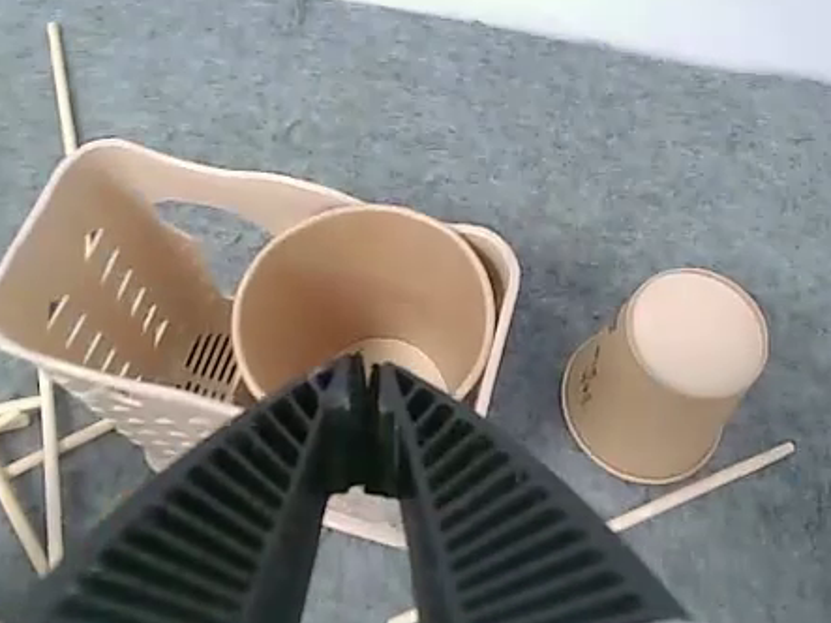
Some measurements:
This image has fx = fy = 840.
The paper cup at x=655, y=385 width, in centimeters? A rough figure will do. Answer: 6 centimeters
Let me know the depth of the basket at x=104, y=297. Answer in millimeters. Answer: 296 millimeters
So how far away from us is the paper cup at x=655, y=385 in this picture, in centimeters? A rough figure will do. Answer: 31 centimeters
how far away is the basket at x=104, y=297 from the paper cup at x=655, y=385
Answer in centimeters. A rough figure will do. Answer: 20 centimeters
